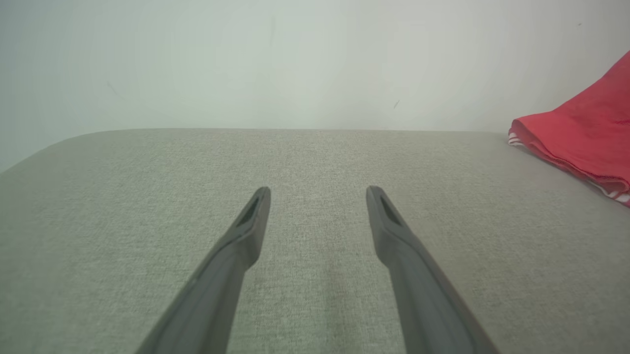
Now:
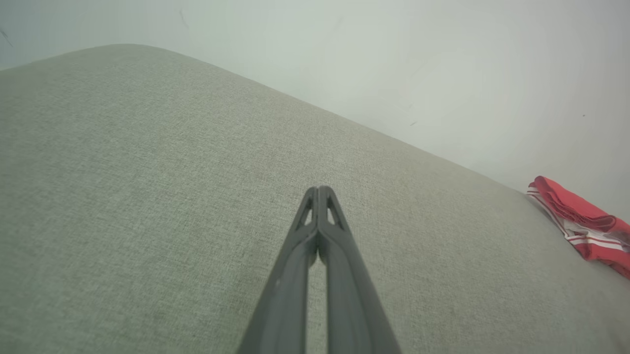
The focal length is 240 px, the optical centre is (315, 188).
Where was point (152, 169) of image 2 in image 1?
[60, 322]
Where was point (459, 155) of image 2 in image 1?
[457, 118]
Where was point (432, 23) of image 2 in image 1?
out of view
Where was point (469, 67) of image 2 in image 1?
[432, 21]
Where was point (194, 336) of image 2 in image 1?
out of view
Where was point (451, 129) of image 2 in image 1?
[438, 94]
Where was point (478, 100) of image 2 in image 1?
[455, 52]
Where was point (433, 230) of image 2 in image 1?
[464, 249]
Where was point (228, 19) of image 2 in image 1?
[157, 73]
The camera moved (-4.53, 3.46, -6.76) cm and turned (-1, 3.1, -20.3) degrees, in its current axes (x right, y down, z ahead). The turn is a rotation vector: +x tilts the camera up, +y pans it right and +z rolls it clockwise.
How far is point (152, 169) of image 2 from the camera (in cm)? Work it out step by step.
Same point in image 1: (60, 322)
Lens distortion: too large to triangulate
Estimated depth: about 19.2 cm
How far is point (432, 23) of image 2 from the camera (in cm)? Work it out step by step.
Same point in image 1: out of view, so can't triangulate
Estimated depth: about 49.2 cm
